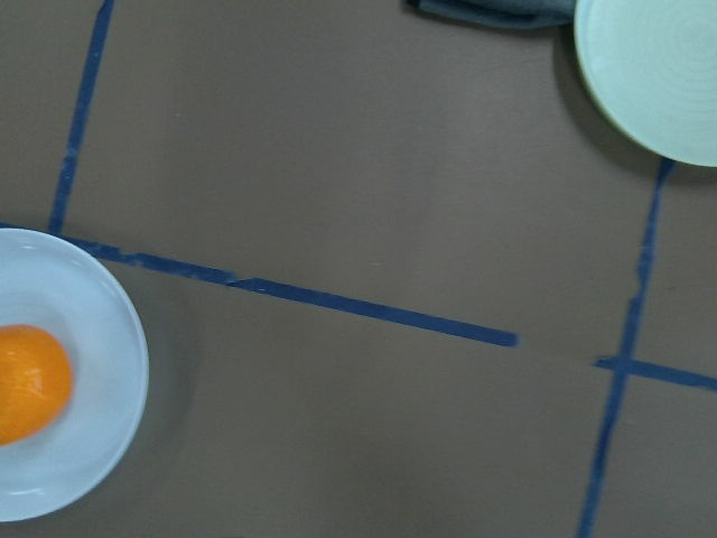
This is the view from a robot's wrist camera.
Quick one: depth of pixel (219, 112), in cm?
35.5 centimeters.

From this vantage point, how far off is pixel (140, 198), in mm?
354 millimeters.

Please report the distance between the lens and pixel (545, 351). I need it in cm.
35.0 centimeters.

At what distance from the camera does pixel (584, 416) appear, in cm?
34.9 centimeters.

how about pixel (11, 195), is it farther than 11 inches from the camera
Yes.

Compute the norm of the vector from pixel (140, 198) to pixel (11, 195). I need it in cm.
8.9 centimeters.

